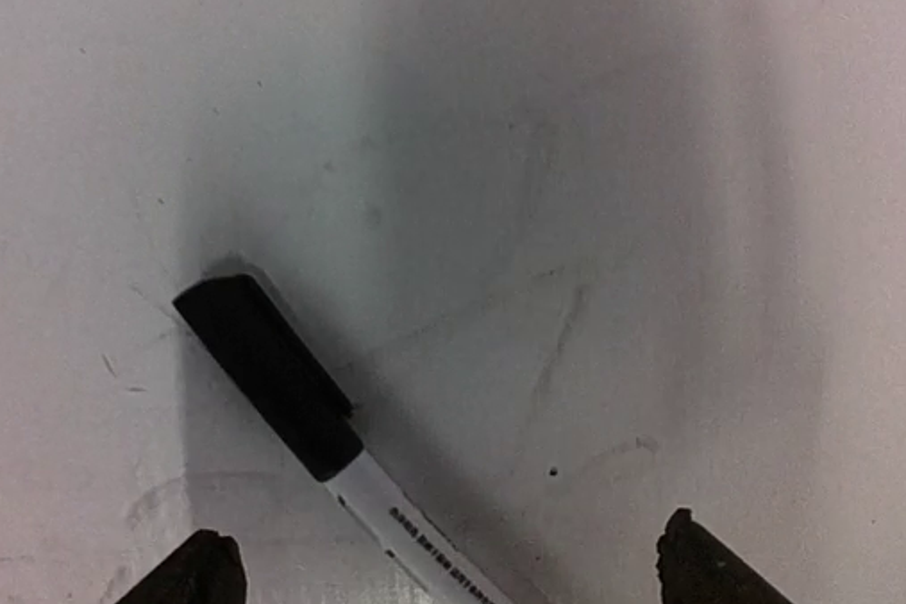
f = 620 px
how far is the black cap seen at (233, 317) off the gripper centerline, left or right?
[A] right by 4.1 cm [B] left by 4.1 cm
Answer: B
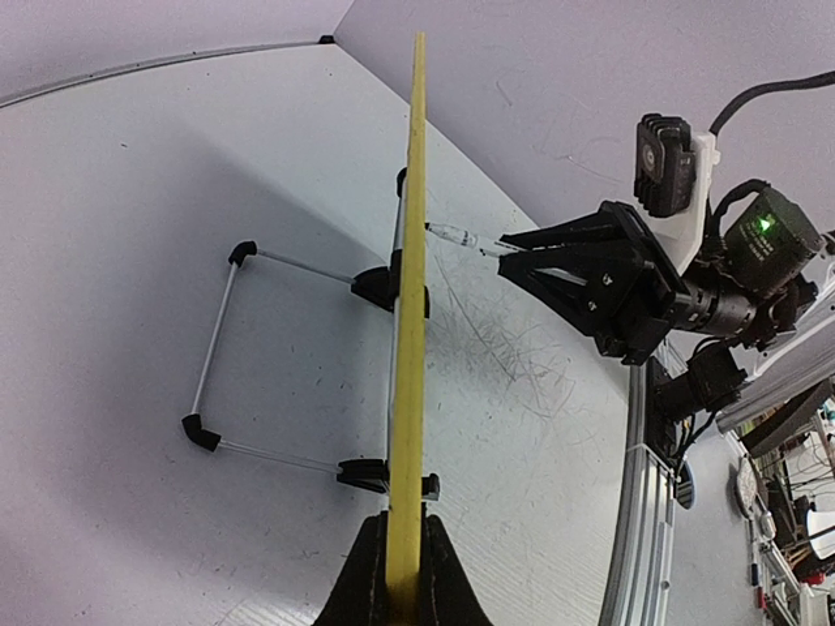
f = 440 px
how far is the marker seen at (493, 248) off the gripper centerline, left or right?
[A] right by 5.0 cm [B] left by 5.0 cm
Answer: A
